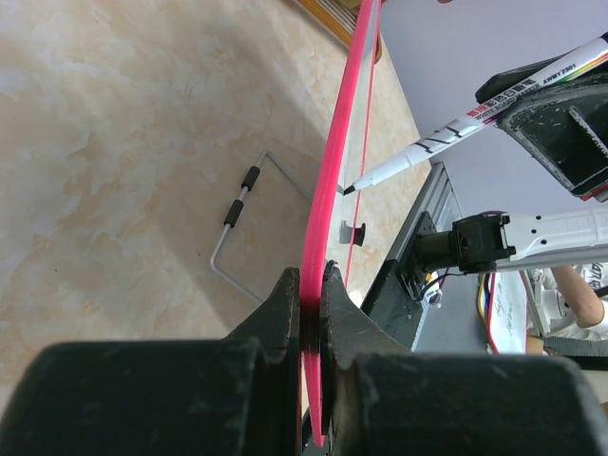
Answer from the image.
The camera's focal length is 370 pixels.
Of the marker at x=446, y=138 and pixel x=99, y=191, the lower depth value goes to the marker at x=446, y=138.
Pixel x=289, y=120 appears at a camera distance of 432 millimetres.
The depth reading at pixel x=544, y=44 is 665 millimetres.
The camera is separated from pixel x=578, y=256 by 702 millimetres.
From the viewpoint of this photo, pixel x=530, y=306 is 1267 millimetres away.
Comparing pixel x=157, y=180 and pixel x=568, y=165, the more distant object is pixel x=157, y=180.
